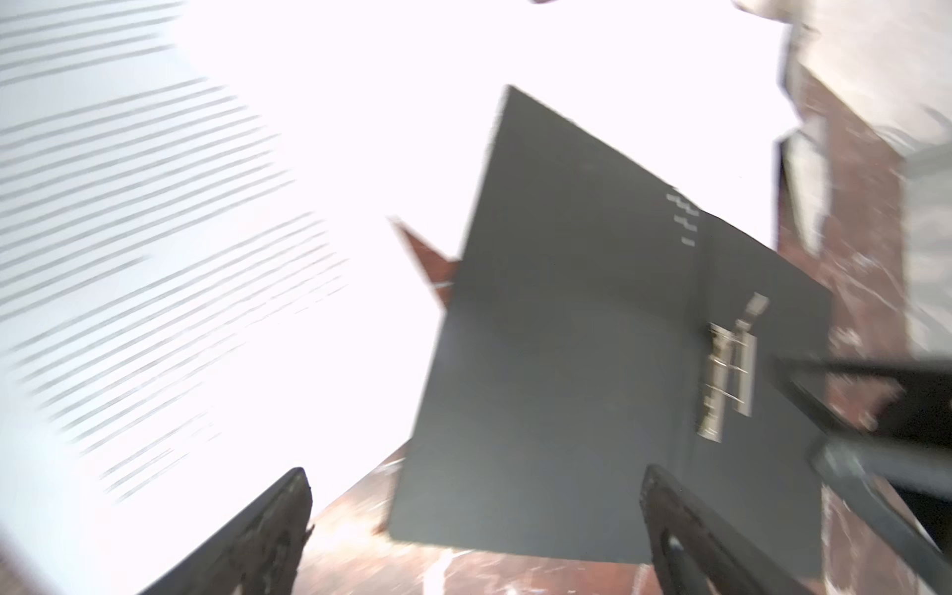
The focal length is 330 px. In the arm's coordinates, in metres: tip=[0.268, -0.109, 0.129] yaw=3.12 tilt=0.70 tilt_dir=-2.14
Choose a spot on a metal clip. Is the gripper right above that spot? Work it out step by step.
Metal clip: at (725, 337)
Where the gripper would land: (391, 409)
Error right in the image ≈ 0.323 m
Error up in the image ≈ 0.039 m
Image right, in the arm's axes = (cos(yaw), sin(yaw)) = (cos(3.12), sin(3.12)) = (-1.000, 0.022)
Image up, in the arm's axes = (-sin(yaw), cos(yaw)) = (-0.022, -1.000)
Move = error right · image right + error up · image up = 0.323 · (-1.000, 0.022) + 0.039 · (-0.022, -1.000) = (-0.324, -0.032) m
Target = tip + move = (0.268, -0.109) + (-0.324, -0.032) = (-0.056, -0.141) m
Distance to move = √((-0.324)² + (-0.032)²) = 0.326 m
Lined up (within 0.02 m)? 0.326 ≥ 0.02, so no
